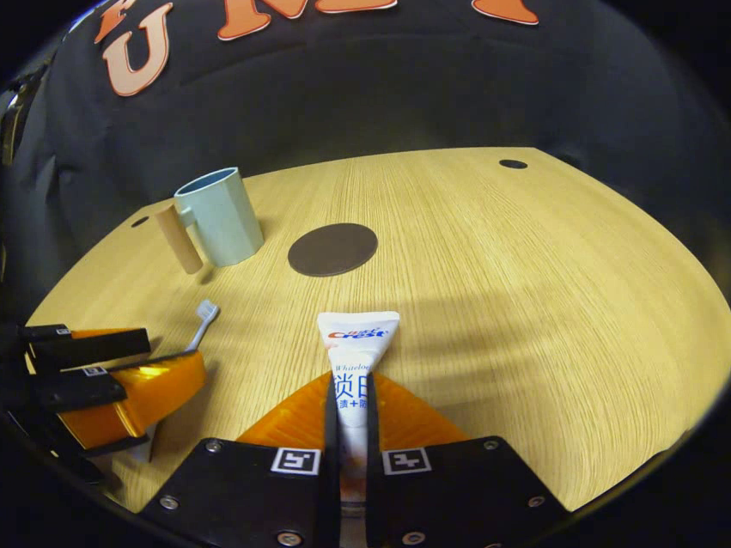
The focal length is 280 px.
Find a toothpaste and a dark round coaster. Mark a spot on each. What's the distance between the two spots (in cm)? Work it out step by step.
Toothpaste: at (356, 332), depth ≈ 16.6 cm
Dark round coaster: at (332, 249), depth ≈ 27.0 cm
Gap in the image plane ≈ 6.6 cm
Depth gap = 27.0 - 16.6 = 10.4 cm
Straight-line distance = √(gap in the image plane² + depth gap²) = √(6.6² + 10.4²) = 12.3 cm
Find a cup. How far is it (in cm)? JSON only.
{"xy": [210, 206], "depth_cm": 23.2}
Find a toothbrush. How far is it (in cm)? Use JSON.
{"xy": [206, 309], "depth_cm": 20.6}
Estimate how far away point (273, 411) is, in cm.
9.8
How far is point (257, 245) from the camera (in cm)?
29.0
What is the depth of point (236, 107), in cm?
47.5
